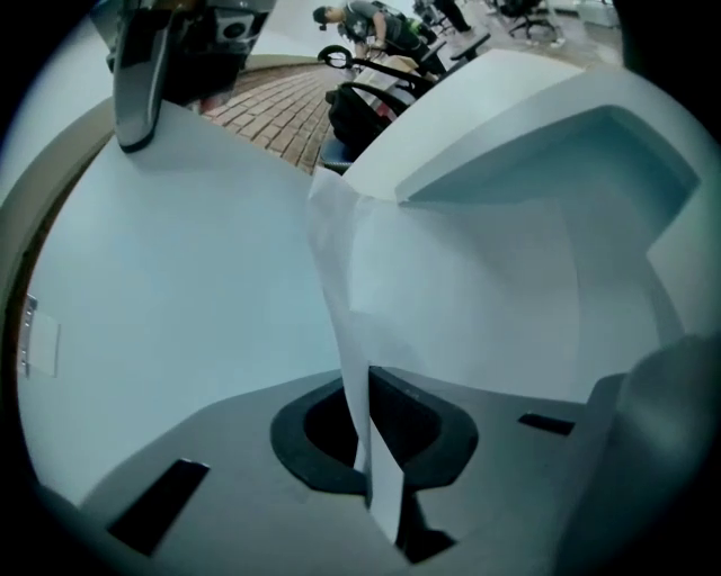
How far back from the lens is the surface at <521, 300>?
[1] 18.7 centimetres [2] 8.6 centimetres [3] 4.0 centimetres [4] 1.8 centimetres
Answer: 2
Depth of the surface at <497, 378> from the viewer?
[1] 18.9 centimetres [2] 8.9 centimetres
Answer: 2
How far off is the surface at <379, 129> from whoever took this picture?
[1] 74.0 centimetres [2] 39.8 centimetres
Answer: 2
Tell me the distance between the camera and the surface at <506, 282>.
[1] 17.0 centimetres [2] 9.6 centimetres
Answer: 2
